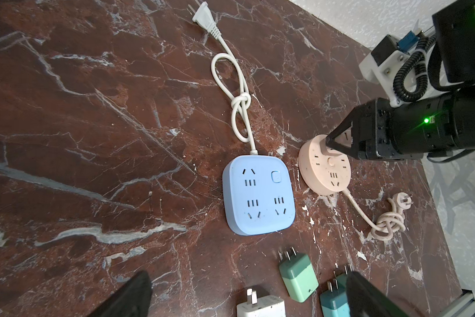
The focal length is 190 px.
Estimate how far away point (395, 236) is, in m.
0.44
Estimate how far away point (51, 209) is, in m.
0.18
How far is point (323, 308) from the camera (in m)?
0.29
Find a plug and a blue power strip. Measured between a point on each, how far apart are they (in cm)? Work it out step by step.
Plug: at (297, 269), depth ≈ 26.1 cm
Blue power strip: at (258, 198), depth ≈ 25.4 cm
Gap across the image ≈ 10.4 cm
Depth gap = 26.1 − 25.4 = 0.7 cm
Distance = √(gap across the image² + depth gap²) = √(10.4² + 0.7²) = 10.4 cm
